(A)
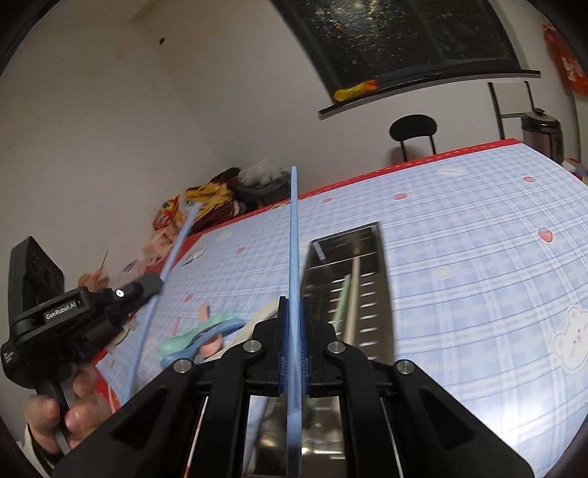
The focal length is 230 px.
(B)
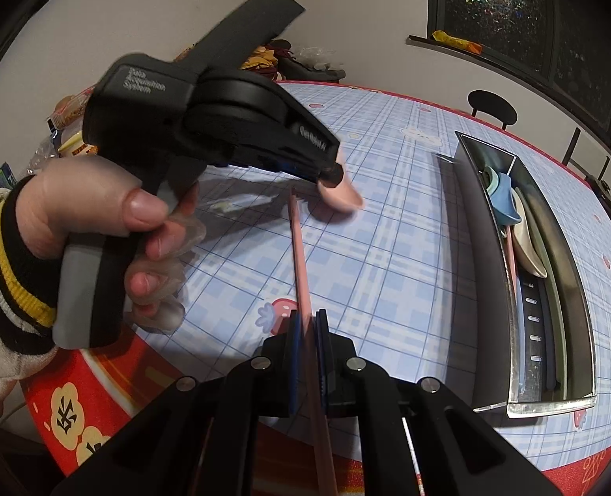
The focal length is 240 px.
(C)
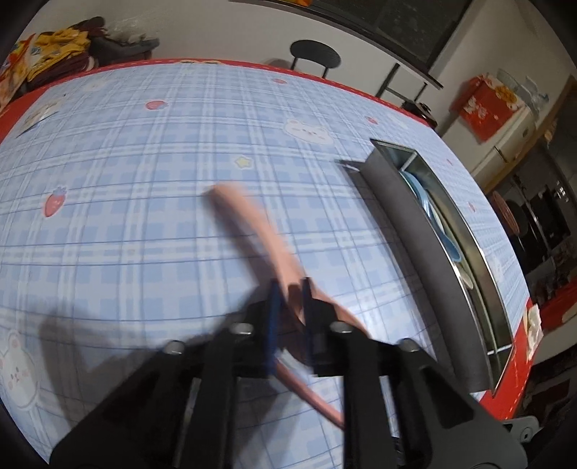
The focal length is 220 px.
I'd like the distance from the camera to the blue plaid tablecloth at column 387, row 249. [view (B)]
That's 0.163 m.

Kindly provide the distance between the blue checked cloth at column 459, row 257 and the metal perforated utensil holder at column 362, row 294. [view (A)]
Estimated: 0.124 m.

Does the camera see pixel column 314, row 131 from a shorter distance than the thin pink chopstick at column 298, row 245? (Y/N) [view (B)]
Y.

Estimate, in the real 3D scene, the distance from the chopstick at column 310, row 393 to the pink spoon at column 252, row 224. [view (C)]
0.110 m

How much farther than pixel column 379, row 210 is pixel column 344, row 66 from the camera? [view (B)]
Depth difference is 0.813 m.

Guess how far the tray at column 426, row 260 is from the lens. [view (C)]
0.170 m.

